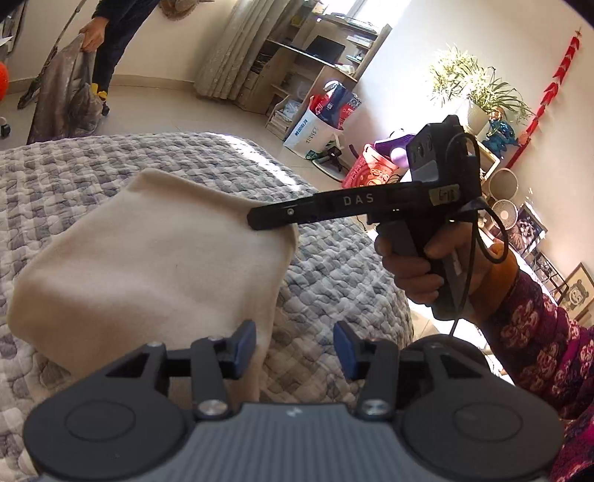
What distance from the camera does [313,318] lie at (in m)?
0.283

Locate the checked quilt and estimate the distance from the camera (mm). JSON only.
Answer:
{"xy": [334, 266], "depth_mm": 371}

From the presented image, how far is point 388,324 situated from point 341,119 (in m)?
1.803

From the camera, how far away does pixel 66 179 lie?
0.792 ft

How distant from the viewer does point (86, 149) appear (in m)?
0.294

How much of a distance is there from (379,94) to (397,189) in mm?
1971

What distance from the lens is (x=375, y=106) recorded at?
1.743 meters

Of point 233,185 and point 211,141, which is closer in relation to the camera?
point 233,185

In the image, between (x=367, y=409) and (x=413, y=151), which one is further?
(x=413, y=151)

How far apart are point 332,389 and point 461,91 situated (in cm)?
170.8

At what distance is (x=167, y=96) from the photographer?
5.558 ft

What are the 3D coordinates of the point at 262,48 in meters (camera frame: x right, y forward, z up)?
(-0.265, 1.902, 1.873)

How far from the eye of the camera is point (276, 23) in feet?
5.953

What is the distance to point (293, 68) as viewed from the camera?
2072 millimetres

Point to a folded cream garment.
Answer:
(149,266)

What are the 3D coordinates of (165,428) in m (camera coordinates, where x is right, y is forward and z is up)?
(-0.029, 0.050, -0.038)

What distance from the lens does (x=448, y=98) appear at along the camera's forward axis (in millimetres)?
1245

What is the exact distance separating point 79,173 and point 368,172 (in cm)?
170.7

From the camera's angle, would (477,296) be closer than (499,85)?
Yes
